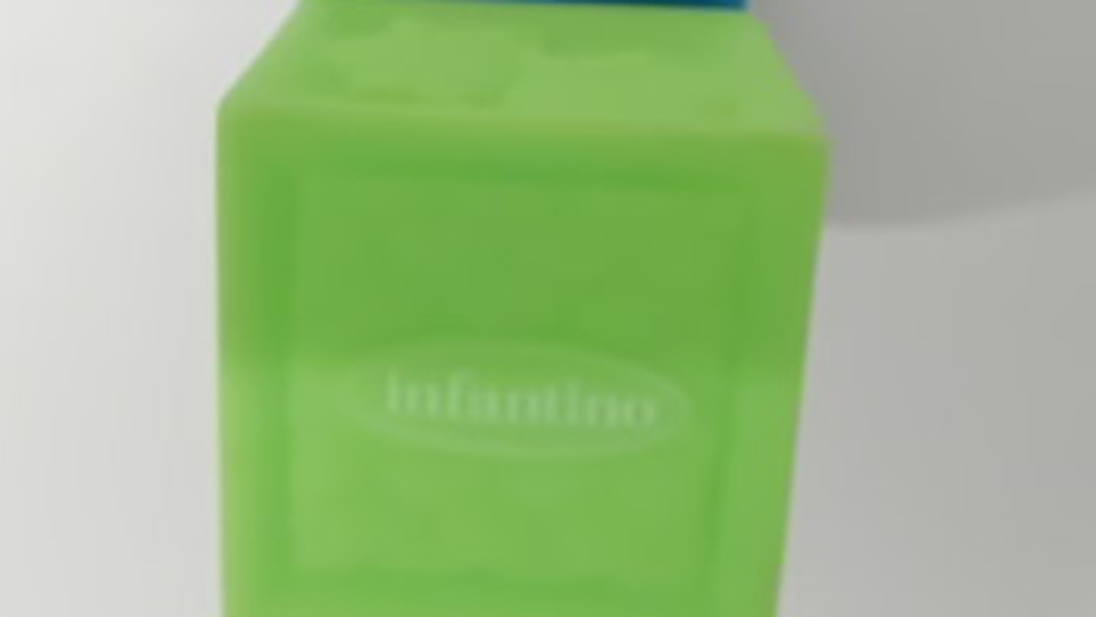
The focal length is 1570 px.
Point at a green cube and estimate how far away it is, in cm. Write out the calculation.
Position in the image: (521, 229)
Edge pixels: (223, 312), (805, 337)
Apparent span = sqrt((805 - 223)**2 + (337 - 312)**2) = 583 px
Physical span ~ 5.3 cm
Distance = focal length * physical span / apparent span = 1570 * 5.3 / 583 = 14.3 cm
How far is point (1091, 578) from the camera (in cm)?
26.8
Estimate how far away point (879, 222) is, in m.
0.250
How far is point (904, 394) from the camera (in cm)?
25.9
